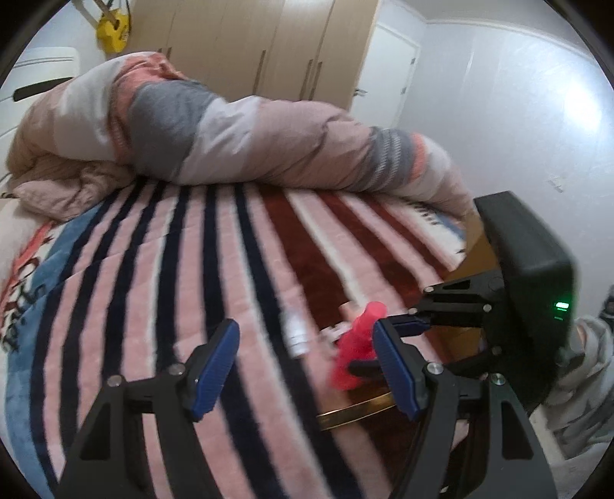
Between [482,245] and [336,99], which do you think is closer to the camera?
[482,245]

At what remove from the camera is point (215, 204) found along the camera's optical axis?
1.603ft

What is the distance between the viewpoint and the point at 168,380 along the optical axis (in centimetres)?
6.7

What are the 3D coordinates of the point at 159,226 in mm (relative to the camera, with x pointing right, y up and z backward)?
(-278, 64, -383)

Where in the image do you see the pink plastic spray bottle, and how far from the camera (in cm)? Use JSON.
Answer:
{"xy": [355, 346], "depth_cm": 16.8}

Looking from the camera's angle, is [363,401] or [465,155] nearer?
[363,401]

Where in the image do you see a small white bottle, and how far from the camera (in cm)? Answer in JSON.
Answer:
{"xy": [296, 332], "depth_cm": 26.2}

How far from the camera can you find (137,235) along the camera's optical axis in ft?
1.13

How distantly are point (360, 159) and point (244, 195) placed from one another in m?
0.32

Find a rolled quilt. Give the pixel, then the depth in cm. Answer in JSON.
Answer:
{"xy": [230, 142], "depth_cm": 43.1}

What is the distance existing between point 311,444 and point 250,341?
0.443 feet

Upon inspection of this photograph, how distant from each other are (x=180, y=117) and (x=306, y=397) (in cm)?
53.0

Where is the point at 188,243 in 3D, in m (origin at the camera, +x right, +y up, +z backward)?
(-0.200, 0.027, -0.365)

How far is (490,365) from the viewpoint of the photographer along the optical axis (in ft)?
0.34

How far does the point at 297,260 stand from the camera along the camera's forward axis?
15.17 inches

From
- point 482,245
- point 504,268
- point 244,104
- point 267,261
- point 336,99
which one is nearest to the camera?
point 504,268

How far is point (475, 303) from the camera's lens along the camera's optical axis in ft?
0.51

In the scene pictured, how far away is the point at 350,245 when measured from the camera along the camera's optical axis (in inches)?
17.67

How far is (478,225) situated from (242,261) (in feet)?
1.22

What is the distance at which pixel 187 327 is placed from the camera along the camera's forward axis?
0.25 meters
